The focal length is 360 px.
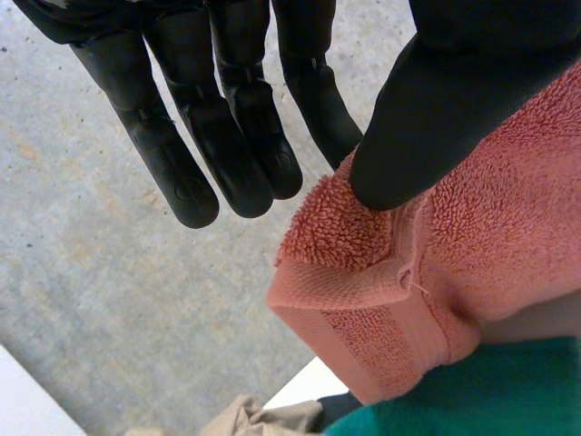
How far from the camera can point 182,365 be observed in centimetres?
61.4

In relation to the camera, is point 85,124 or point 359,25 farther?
point 359,25

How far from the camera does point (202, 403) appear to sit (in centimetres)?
61.8

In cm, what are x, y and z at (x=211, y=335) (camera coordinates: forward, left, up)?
(62.6, 14.0, -20.2)

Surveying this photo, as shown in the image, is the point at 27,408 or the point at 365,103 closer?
the point at 27,408

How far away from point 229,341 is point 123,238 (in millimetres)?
255

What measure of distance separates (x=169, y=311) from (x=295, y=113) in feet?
1.391

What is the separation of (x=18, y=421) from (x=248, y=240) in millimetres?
430

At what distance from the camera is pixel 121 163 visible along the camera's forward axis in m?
0.608

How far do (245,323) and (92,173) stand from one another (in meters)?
0.370

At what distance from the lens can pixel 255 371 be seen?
63.8cm

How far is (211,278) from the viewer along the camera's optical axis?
63.0 centimetres

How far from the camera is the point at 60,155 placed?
58.9 centimetres

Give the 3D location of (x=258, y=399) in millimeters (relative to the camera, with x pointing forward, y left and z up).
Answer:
(636, 59, -320)

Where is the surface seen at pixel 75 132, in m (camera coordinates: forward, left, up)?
(0.595, 0.363, 0.150)

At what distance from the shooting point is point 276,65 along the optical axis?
670 mm

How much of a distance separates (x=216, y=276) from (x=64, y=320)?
0.255m

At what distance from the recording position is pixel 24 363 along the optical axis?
56.7 cm

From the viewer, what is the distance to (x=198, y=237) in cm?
62.8

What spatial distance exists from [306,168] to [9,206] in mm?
500

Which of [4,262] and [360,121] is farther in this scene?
[360,121]
